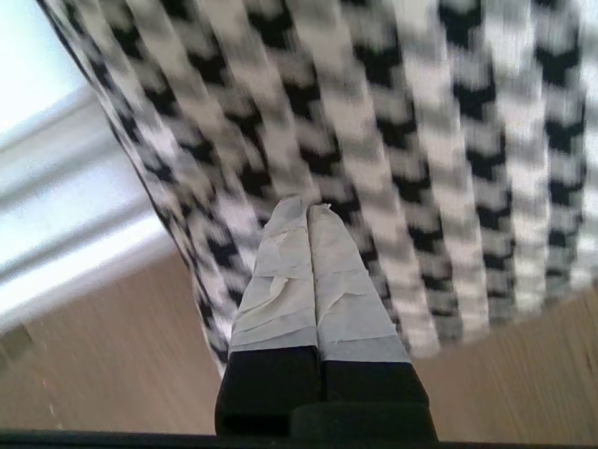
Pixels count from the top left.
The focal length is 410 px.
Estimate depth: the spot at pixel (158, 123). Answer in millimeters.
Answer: approximately 137 mm
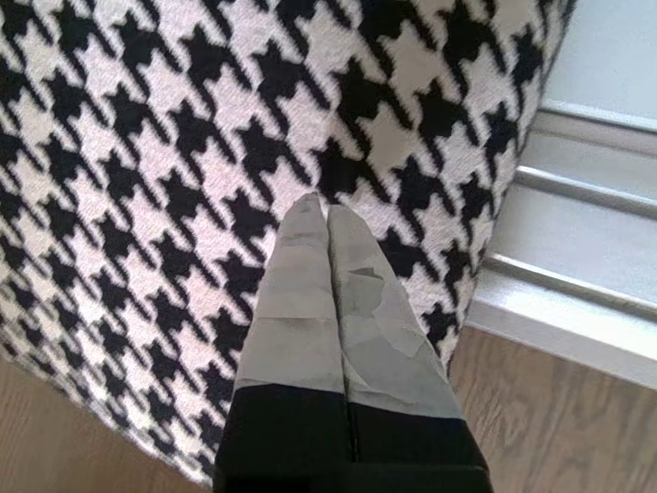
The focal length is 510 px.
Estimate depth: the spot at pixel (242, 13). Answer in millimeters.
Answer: approximately 126 mm
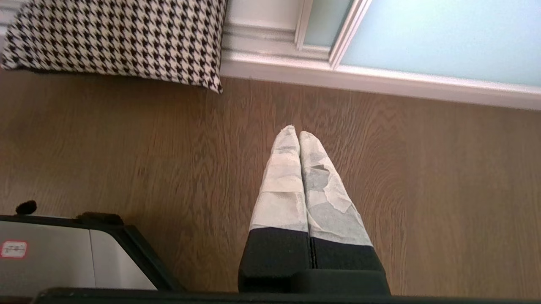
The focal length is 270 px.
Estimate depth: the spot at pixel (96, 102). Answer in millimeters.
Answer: approximately 638 mm
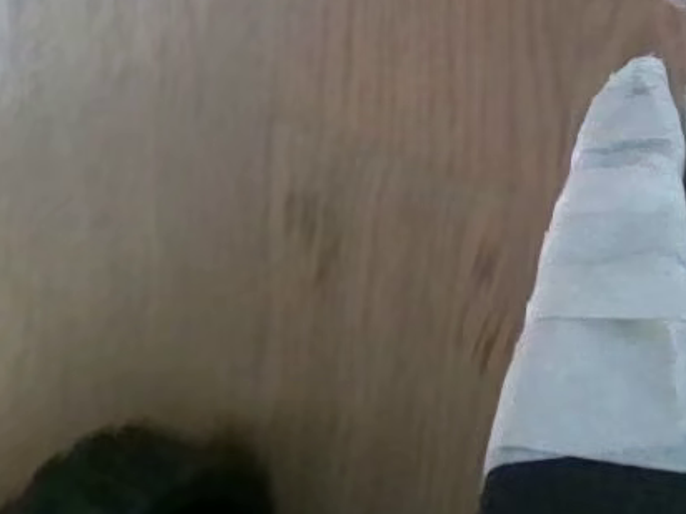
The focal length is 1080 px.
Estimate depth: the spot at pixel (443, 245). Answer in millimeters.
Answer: approximately 398 mm
